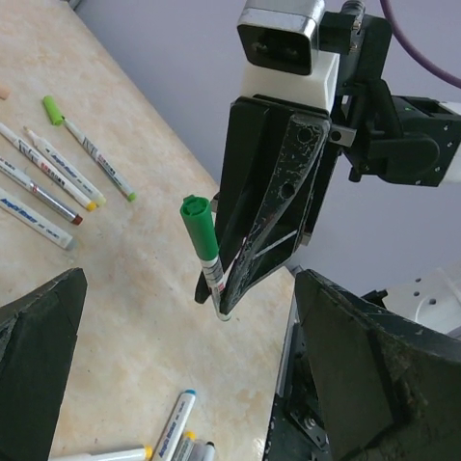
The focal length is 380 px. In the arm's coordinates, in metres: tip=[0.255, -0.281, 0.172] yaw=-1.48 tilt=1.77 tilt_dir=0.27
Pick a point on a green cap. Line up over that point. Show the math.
Green cap: pixel (195, 210)
Spot straight below the gripper: (8, 430)
Error right in the picture ≈ -0.012 m (measured in the arm's xy plane; from this camera angle, the point appears right of the landing spot)
Error up in the picture ≈ 0.017 m
Picture right, in the arm's axes = (cos(yaw), sin(yaw)) = (cos(-1.48), sin(-1.48)) = (0.091, -0.996)
Picture up, in the arm's axes = (-sin(yaw), cos(yaw)) = (0.996, 0.091)
Move = error right · picture right + error up · picture up = -0.012 · (0.091, -0.996) + 0.017 · (0.996, 0.091) = (0.016, 0.013) m
New position = tip + move = (0.255, -0.281) + (0.016, 0.013) = (0.271, -0.268) m
Distance to move = √(0.016² + 0.013²) = 0.021 m
Lined up to begin with (within 0.02 m)? 0.021 ≥ 0.02, so no
